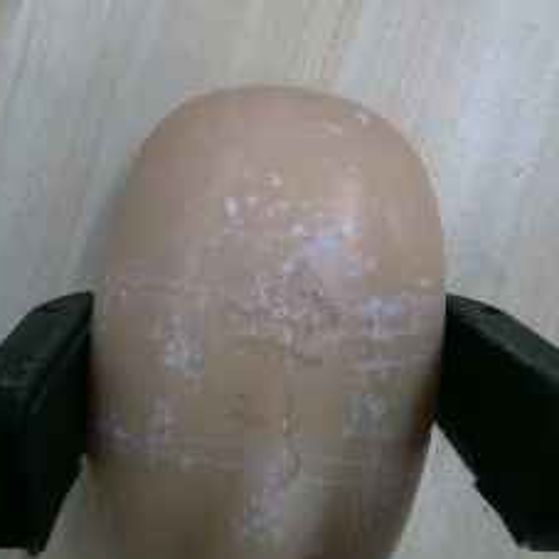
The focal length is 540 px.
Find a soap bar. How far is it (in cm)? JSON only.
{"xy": [269, 301], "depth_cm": 6.9}
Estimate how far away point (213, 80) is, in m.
0.104
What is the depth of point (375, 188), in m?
0.072
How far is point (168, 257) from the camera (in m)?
0.071
